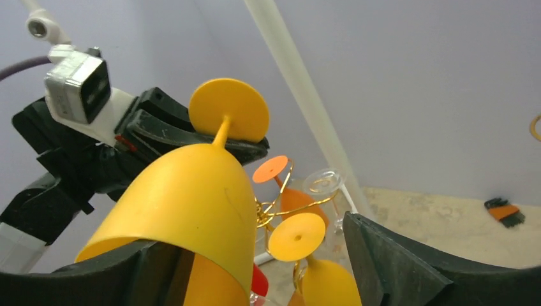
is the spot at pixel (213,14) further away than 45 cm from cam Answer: Yes
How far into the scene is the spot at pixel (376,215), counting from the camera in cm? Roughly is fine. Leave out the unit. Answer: 77
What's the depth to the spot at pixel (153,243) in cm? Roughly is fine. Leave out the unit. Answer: 9
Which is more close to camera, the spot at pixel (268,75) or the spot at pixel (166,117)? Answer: spot at pixel (166,117)
